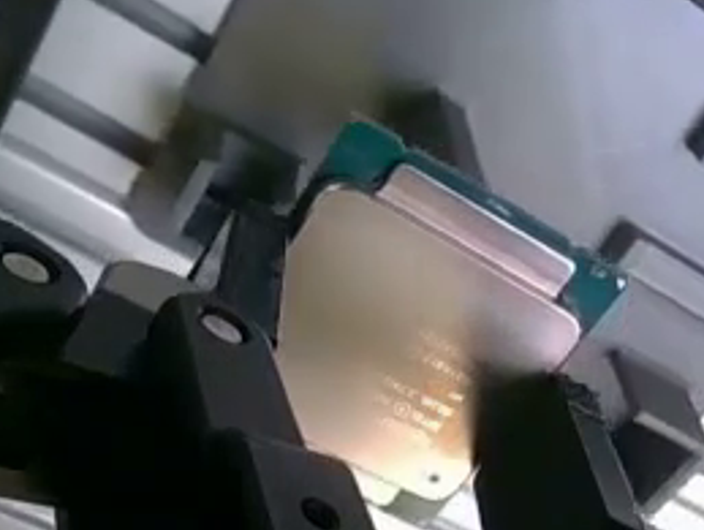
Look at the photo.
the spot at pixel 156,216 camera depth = 358 mm
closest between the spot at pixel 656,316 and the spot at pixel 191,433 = The spot at pixel 191,433
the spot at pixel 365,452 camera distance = 154 mm
